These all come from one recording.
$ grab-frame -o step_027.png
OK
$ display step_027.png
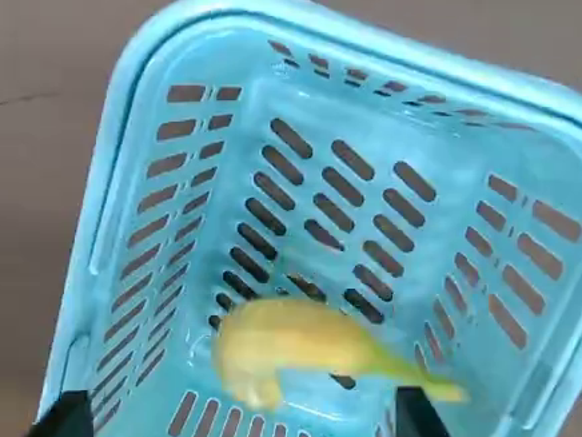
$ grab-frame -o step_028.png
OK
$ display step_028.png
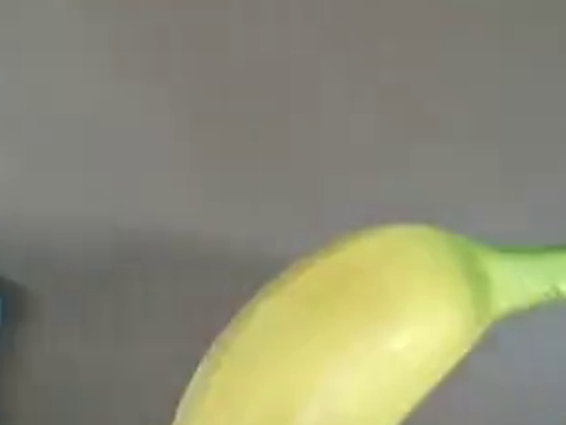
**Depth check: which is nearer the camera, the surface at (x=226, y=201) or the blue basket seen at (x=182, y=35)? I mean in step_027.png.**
blue basket seen at (x=182, y=35)

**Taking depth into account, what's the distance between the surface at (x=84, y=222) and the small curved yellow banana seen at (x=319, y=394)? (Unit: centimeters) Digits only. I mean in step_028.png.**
30.4

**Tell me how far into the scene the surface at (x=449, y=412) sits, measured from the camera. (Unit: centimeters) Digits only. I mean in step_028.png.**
38.4

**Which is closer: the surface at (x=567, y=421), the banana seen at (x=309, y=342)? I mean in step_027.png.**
banana seen at (x=309, y=342)

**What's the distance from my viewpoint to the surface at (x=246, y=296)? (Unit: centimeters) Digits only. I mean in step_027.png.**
36.0

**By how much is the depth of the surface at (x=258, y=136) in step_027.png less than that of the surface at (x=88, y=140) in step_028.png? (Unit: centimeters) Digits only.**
7.1

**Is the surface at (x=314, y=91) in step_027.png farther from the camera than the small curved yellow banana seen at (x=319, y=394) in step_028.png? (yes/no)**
yes

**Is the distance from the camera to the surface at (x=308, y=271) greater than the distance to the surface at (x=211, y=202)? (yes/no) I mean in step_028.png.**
no

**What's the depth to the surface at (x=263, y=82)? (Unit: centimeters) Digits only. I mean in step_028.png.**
40.6

